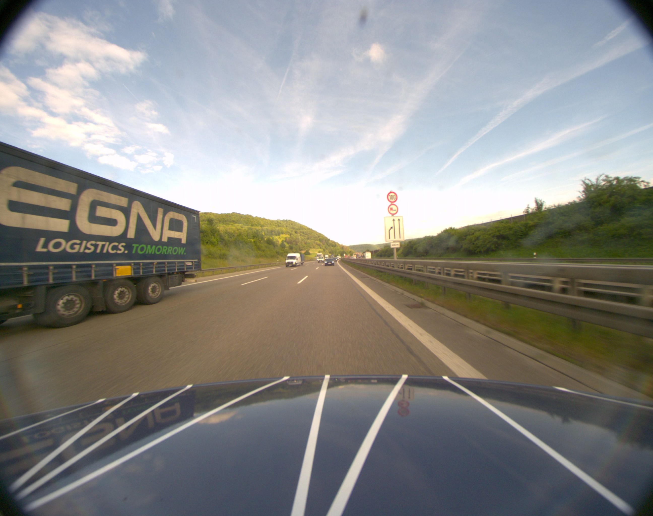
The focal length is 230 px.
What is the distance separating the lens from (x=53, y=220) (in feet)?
17.5

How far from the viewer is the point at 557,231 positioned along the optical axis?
26.9 meters

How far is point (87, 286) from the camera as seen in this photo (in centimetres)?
601

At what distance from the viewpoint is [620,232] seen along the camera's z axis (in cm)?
2077

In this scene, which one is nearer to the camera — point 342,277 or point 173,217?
point 173,217

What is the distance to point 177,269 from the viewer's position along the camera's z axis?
9637 mm

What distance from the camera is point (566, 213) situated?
2697cm

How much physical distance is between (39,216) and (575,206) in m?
42.2

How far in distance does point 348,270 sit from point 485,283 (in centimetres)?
1953

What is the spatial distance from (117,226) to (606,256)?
35.2 metres

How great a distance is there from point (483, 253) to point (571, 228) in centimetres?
1261

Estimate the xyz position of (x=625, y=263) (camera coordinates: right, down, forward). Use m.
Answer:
(22.03, 0.19, 16.96)

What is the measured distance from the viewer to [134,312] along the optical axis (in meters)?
7.68

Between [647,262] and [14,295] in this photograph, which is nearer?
[14,295]

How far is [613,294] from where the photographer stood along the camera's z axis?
9.22ft

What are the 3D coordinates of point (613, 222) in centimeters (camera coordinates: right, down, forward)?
(2940, -391, 2359)

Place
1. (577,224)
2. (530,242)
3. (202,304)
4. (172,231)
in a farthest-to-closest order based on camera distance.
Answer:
(530,242), (577,224), (172,231), (202,304)

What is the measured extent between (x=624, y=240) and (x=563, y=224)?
20.5 feet

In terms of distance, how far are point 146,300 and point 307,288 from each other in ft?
22.4

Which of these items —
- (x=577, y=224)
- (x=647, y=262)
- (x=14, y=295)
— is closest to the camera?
(x=14, y=295)

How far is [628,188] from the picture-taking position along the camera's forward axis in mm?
23608

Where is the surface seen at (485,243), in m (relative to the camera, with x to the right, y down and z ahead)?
(24.95, -2.72, 36.29)

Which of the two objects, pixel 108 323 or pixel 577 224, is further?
pixel 577 224
